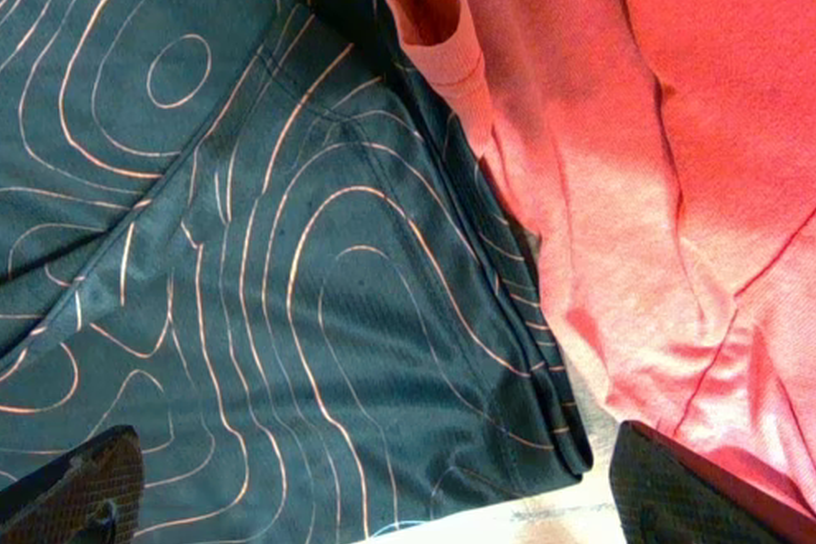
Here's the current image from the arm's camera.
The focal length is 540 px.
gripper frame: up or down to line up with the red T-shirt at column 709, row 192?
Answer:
up
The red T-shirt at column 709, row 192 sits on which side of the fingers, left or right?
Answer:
right
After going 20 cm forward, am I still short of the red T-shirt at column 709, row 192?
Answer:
no
